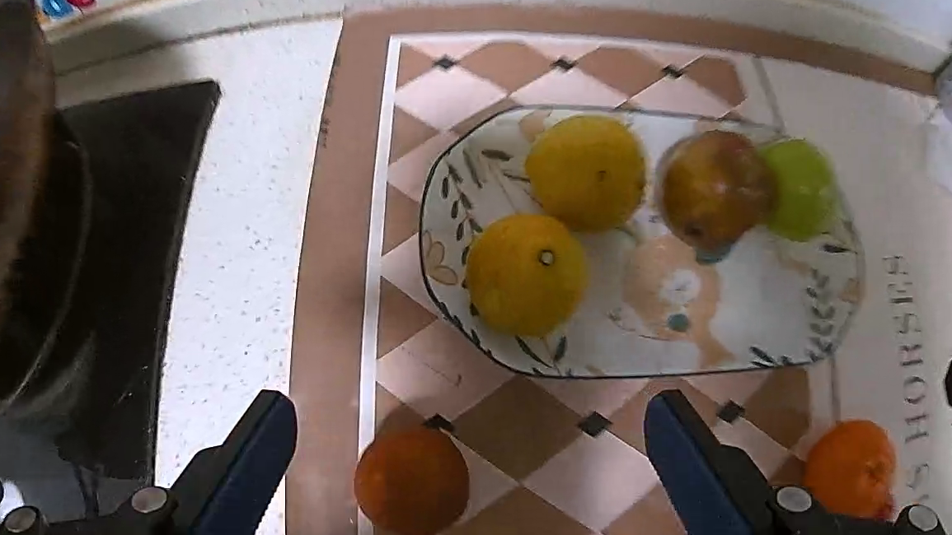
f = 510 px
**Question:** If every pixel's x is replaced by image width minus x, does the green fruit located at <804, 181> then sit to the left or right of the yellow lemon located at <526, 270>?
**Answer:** left

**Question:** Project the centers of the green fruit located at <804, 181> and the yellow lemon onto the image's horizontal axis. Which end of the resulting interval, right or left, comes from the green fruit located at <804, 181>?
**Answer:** right

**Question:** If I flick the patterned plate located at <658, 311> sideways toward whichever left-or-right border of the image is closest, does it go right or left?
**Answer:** right

